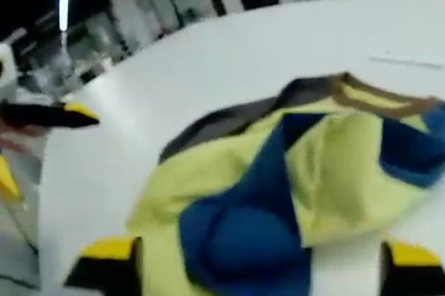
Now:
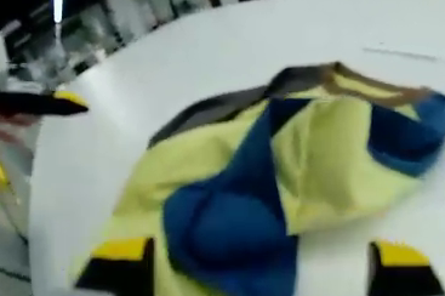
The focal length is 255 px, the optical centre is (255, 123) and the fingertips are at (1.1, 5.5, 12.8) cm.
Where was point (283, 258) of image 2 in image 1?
[298, 270]
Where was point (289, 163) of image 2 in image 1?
[303, 177]
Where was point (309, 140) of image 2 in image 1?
[323, 154]
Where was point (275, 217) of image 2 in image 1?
[290, 231]
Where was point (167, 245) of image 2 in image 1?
[184, 259]
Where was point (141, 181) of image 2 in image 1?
[155, 194]
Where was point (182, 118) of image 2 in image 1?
[193, 130]
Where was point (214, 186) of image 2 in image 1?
[227, 199]
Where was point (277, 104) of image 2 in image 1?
[290, 120]
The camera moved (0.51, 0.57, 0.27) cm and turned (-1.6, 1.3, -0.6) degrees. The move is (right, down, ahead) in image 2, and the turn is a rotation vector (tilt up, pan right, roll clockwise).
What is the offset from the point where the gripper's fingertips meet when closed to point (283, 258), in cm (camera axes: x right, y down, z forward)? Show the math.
Same point in image 1: (298, 270)
Lens distortion: too large to triangulate
Depth by eye: about 14.3 cm
Right of the camera: about 1.7 cm
Down from the camera: about 8.5 cm
Offset = (right, down, depth) - fingertips = (1.7, 8.5, 14.3) - (1.1, 5.5, 12.8) = (0.6, 3.0, 1.5) cm
Between the fingers? no
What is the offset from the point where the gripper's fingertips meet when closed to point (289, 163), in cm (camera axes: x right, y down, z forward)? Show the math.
Same point in image 1: (303, 177)
Lens distortion: small
Corrected for the turn = (303, 177) rotated by (1.6, -1.3, 0.6) degrees = (296, 170)
Parallax in x = 296 - 289 = 7 px, too small to triangulate
Depth by eye: about 15.9 cm
Right of the camera = (x - centre x) * depth / focal length = (289 - 255) * 15.9 / 255 = 2.1 cm
Down from the camera = (y - centre y) * depth / focal length = (163 - 123) * 15.9 / 255 = 2.5 cm
Offset = (right, down, depth) - fingertips = (2.1, 2.5, 15.9) - (1.1, 5.5, 12.8) = (1.0, -3.0, 3.1) cm
Between the fingers? no
